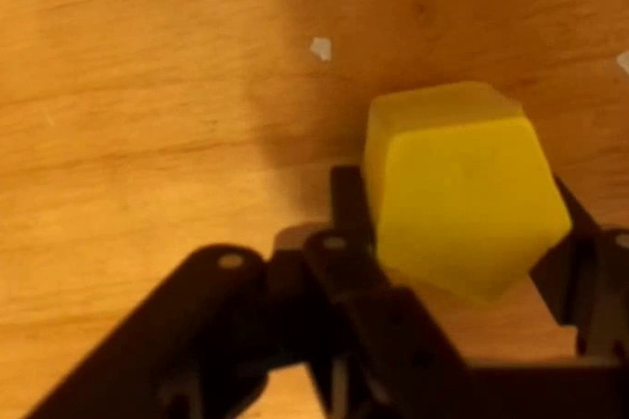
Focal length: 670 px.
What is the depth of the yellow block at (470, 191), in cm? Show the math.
Physical span ≈ 3.7 cm
Edge pixels: (369, 209), (553, 178)
Apparent span = sqrt((553 - 369)^2 + (209 - 178)^2) = 187 px
Distance from the camera = focal length * physical span / apparent span = 670 * 3.7 / 187 = 13.3 cm
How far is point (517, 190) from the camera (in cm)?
13.5
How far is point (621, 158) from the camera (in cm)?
17.0
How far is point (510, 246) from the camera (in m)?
0.14
